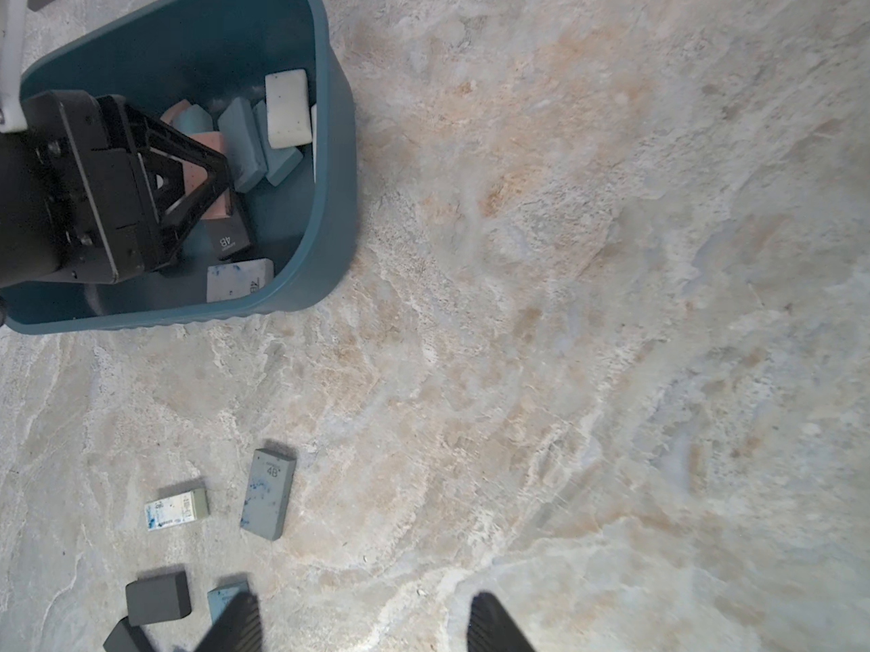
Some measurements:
- Camera directions only: what left/right, up/down and forward/back move takes the blue eraser at (236, 123) to the grey eraser at (272, 470)? I need it in centimetres. Count left and down and forward as positive.
= -2.3, +19.1, -1.0
- which direction does the white-sleeved eraser at (286, 86) need to go to line up with the gripper, right or left as seen in the picture?
= right
- For reaching the grey eraser at (272, 470), does the white-sleeved eraser at (286, 86) go up or down in the picture?
= down
